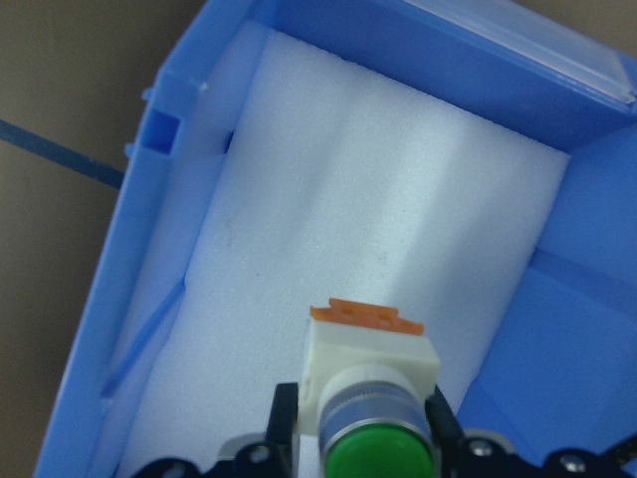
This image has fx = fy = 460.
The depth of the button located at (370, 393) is 0.134 meters.
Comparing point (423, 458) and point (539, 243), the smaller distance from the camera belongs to point (423, 458).
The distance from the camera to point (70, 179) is 0.266 meters.
